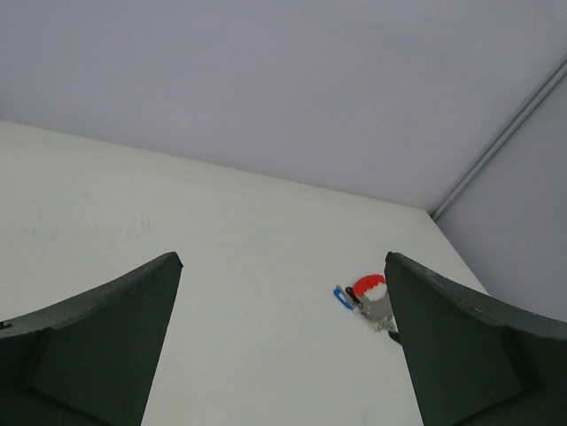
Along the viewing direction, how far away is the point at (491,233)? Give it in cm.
Roughly 95.1 centimeters from the viewpoint.
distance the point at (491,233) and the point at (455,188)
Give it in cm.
Around 17.7 centimeters.
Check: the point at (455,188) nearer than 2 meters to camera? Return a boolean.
true
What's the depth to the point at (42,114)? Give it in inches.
Looks like 25.5 inches.
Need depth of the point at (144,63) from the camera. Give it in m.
The camera is 0.626 meters from the point at (144,63).
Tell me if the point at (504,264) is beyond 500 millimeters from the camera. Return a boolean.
true
